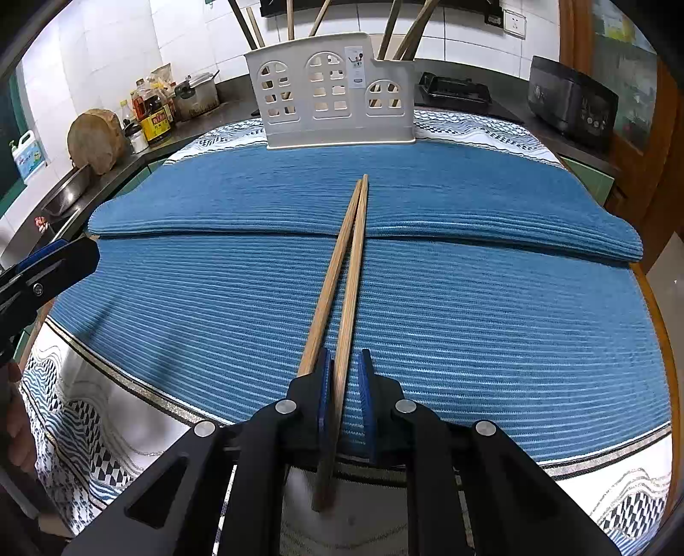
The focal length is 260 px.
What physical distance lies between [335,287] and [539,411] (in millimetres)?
138

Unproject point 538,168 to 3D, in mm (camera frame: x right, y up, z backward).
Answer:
(247, 153, -232)

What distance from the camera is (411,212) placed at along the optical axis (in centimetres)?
18.1

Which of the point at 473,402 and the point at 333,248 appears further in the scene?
the point at 333,248

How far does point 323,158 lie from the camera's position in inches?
10.29

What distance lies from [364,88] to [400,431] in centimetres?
30.4

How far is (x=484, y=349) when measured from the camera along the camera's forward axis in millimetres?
124

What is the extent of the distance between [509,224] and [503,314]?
7.2 centimetres

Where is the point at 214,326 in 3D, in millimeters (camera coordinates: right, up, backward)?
(-79, -22, -151)

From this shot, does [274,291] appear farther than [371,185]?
No

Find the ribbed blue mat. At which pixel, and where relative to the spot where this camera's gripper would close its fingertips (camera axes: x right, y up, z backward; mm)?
[470,308], offset (75, 26, -11)

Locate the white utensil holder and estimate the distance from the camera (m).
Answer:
(338,99), 0.237 m

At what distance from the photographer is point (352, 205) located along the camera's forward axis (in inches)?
7.57

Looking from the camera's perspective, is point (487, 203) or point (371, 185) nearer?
point (487, 203)

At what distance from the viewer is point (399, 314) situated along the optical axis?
0.470 ft

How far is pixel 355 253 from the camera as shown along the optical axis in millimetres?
165

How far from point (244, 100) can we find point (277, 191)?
0.995m

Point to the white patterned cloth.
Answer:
(620, 483)

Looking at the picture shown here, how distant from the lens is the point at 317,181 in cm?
23.0

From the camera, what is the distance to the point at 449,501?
41 mm
